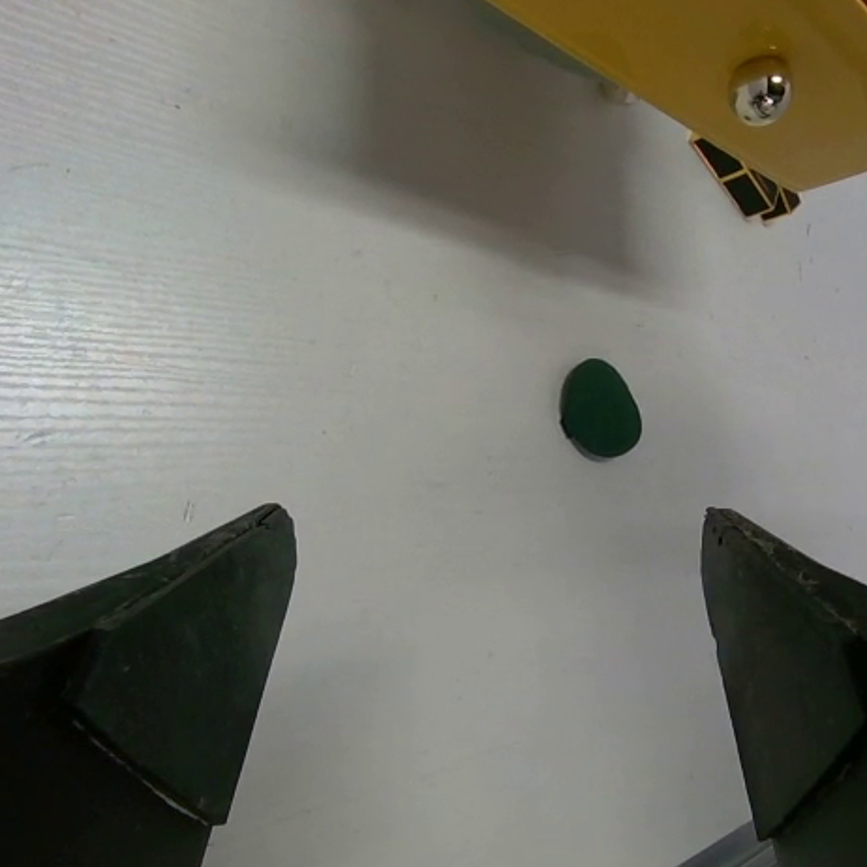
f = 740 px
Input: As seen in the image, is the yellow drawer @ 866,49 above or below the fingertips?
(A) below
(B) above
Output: (B) above
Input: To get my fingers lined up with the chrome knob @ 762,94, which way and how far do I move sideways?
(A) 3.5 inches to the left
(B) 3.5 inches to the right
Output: (B) 3.5 inches to the right
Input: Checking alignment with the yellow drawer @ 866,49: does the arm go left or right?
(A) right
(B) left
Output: (A) right
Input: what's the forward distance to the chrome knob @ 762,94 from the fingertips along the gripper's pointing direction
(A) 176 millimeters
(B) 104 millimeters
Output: (A) 176 millimeters
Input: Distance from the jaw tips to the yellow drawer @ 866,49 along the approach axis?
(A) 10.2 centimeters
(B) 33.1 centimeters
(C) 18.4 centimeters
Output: (C) 18.4 centimeters
